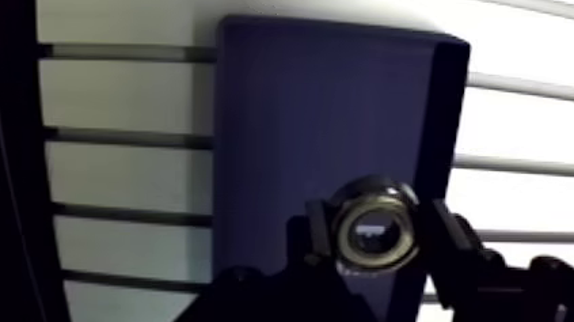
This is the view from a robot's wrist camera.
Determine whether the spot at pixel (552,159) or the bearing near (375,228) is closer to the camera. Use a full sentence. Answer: Comparing the spot at pixel (552,159) and the bearing near (375,228), the smaller distance from the camera belongs to the bearing near (375,228).
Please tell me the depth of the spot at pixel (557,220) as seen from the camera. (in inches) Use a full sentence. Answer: The spot at pixel (557,220) has a depth from the camera of 12 inches.
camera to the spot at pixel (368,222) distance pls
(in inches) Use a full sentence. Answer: From the lens, the spot at pixel (368,222) is about 7 inches away.
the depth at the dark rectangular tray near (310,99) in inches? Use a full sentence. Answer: From the lens, the dark rectangular tray near (310,99) is about 11 inches away.
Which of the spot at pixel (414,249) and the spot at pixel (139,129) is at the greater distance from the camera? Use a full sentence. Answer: Of the spot at pixel (414,249) and the spot at pixel (139,129), the one with the larger depth is the spot at pixel (139,129).
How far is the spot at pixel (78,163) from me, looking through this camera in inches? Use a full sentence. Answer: The camera is separated from the spot at pixel (78,163) by 12 inches.
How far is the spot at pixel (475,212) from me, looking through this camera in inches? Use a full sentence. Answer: Judging by eye, the spot at pixel (475,212) is 12 inches from the camera.
